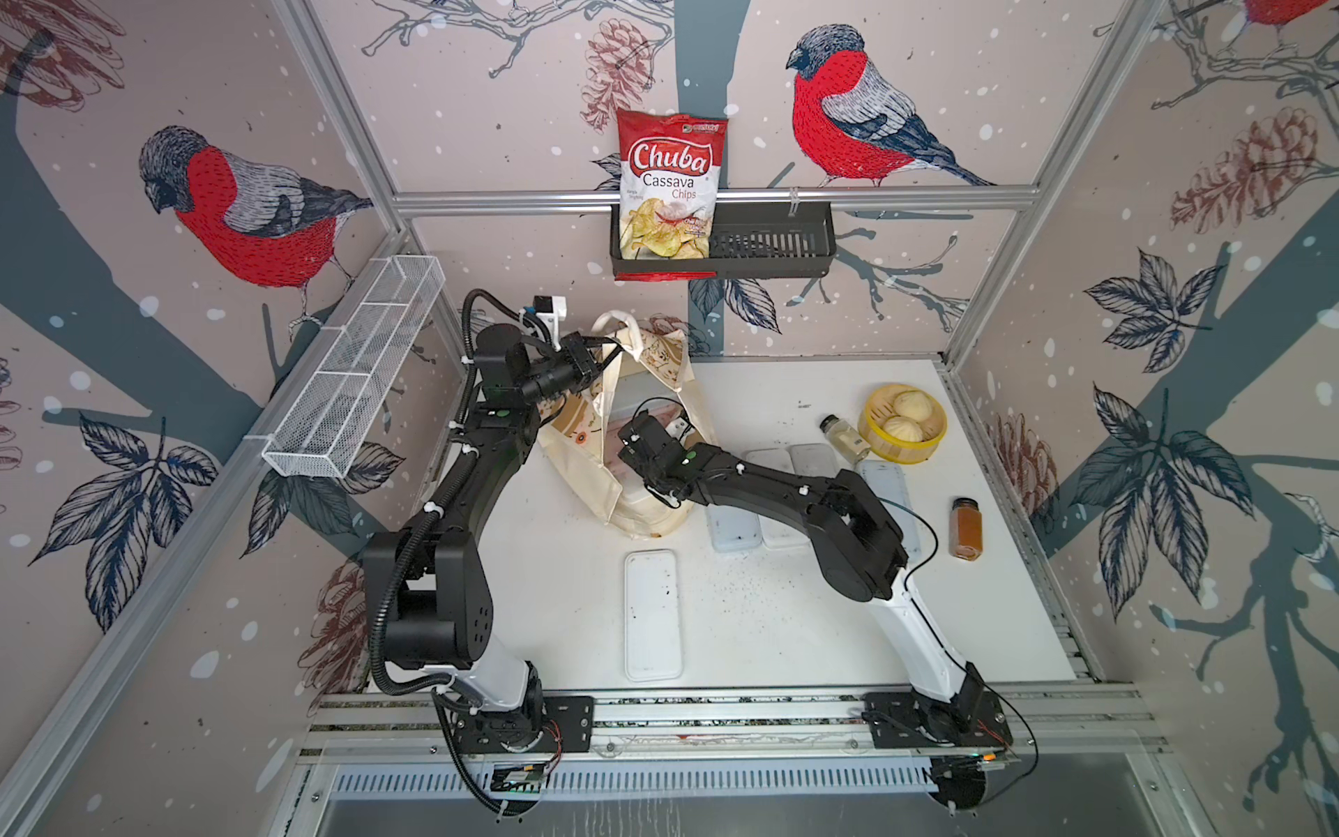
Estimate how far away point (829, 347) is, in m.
1.26
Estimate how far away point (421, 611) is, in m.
0.46
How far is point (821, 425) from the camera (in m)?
1.07
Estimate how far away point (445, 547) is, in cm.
45.1
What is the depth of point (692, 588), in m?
0.88
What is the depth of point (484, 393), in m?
0.66
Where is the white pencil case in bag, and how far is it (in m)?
(651, 576), 0.868 m
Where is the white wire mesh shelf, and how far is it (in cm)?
(388, 321), 87.1 cm
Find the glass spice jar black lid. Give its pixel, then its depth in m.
(843, 437), 1.041 m
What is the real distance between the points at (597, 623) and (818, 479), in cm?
47.7
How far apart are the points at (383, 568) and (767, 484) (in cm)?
41.5
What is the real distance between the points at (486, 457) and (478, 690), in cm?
25.6
